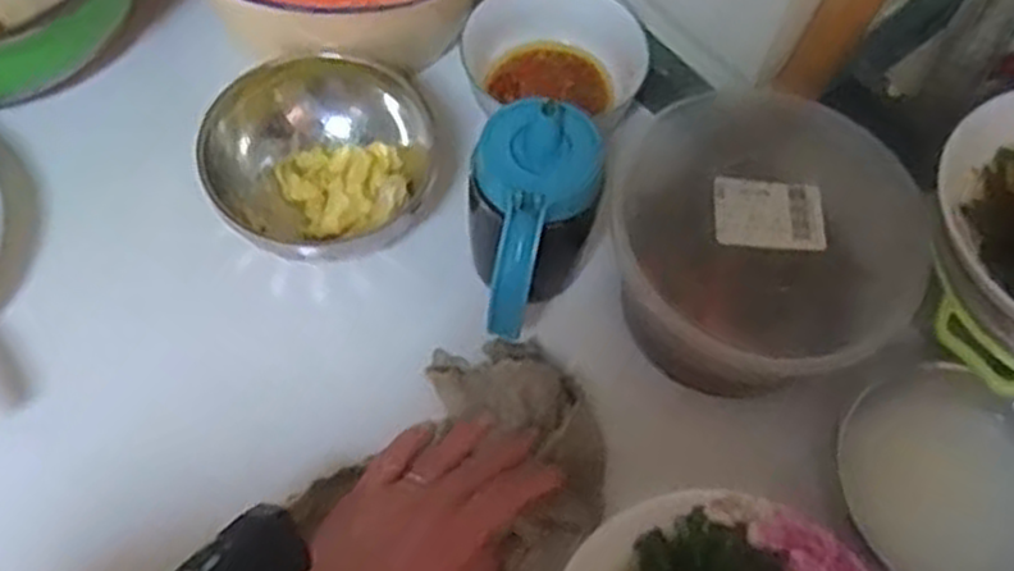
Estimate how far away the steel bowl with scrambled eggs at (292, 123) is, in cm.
58.9
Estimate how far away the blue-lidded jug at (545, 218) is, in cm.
54.1
